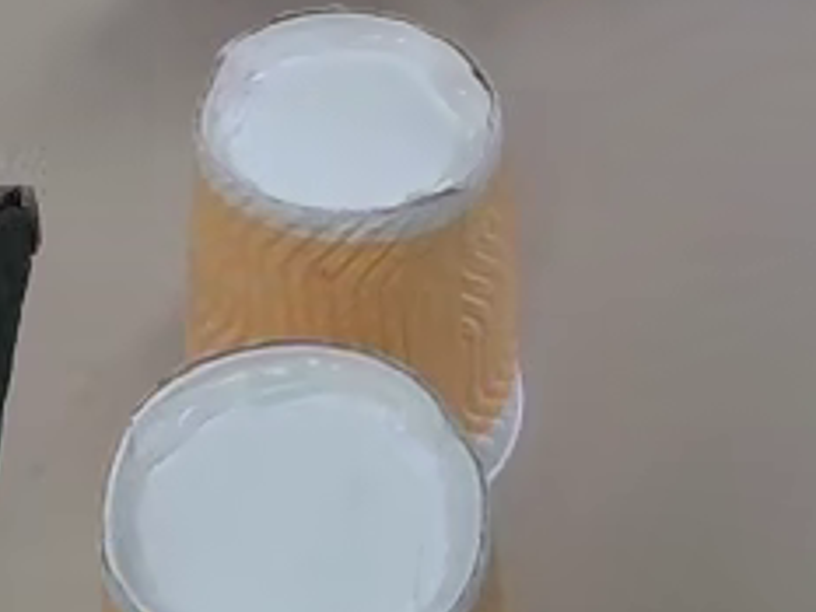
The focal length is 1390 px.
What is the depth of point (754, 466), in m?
0.273
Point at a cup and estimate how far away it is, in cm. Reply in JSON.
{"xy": [355, 215], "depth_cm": 20.7}
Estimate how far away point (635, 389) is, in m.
0.286
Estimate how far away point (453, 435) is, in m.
0.175
